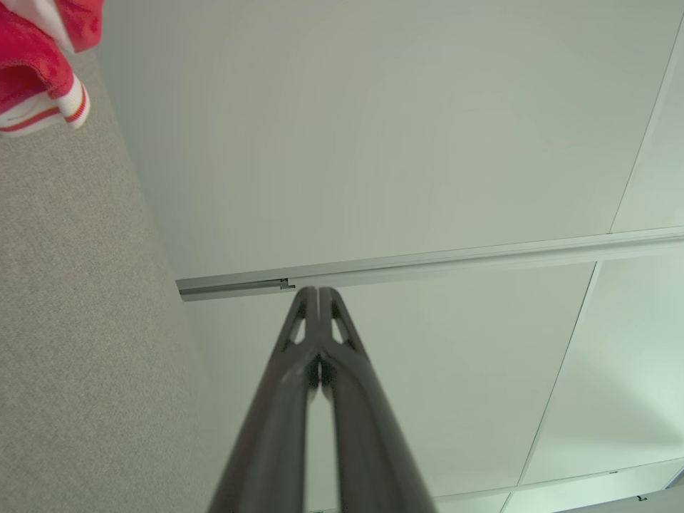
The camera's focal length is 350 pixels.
Q1. Guess how far the spot at pixel (508, 159) is from the lens. (in centimeters)
A1. 70.5 centimeters.

Q2. Depth to the spot at pixel (38, 121), please. (in centimeters)
A2. 17.7 centimeters.

Q3. What's the distance from my viewpoint to the spot at pixel (43, 415)? (in centimeters)
A3. 17.9 centimeters.

Q4. Camera distance of the spot at pixel (671, 90)? (in centimeters)
A4. 67.1 centimeters.

Q5. Any idea how far the spot at pixel (442, 424) is from the spot at pixel (508, 159)? (in centimeters)
A5. 80.8 centimeters.

Q6. depth of the spot at pixel (442, 424)
(in centimeters)
A6. 107.7 centimeters.

Q7. what is distance between the spot at pixel (671, 90) and the spot at pixel (43, 415)
(in centimeters)
A7. 102.2 centimeters.

